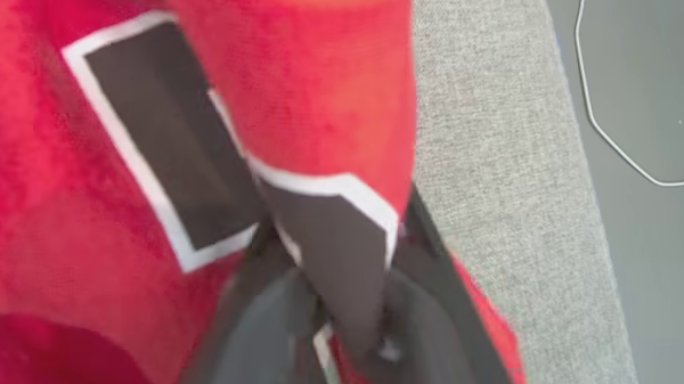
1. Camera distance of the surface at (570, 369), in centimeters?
I'd estimate 18.7cm.
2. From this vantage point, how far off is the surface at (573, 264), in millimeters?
Close to 199mm.
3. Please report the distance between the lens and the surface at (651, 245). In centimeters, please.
Roughly 82.6cm.
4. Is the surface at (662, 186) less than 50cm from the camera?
No
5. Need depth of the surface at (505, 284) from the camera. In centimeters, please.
Looks like 19.1cm.
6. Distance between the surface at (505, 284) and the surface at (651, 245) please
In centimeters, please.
Estimated: 74.6cm.
